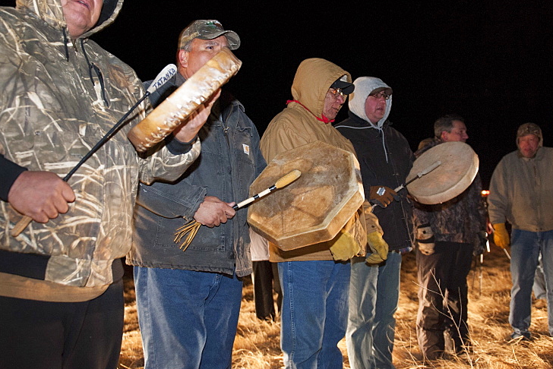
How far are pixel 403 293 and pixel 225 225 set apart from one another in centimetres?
546

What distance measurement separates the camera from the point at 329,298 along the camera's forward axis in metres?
3.24

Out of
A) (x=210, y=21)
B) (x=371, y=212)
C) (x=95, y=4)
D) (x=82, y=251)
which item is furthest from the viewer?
(x=371, y=212)

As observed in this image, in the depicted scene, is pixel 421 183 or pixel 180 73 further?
pixel 421 183

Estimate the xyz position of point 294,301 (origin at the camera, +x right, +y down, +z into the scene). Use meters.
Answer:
(0.11, 0.69, 3.03)

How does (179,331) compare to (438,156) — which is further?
(438,156)

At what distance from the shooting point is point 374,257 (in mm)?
3795

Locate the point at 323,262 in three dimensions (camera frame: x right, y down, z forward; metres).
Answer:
(0.29, 0.47, 3.07)

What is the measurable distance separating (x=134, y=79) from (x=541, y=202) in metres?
4.95

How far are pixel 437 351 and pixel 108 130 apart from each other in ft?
12.8

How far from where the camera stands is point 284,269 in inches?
120

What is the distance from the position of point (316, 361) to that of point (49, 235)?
6.59 ft

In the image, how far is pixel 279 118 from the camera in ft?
11.1

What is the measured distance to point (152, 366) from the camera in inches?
92.7

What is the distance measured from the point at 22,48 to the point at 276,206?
1579 millimetres

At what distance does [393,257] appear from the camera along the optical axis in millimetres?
4264

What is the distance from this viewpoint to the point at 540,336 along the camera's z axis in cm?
523

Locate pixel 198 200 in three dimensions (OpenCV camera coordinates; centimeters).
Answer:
(-38, 8, 247)

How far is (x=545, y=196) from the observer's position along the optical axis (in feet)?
18.1

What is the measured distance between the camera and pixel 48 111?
1509 millimetres

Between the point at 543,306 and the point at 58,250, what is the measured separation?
22.2ft

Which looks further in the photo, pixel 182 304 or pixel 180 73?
pixel 180 73

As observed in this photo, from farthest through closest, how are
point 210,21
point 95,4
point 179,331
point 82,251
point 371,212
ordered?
1. point 371,212
2. point 210,21
3. point 179,331
4. point 95,4
5. point 82,251
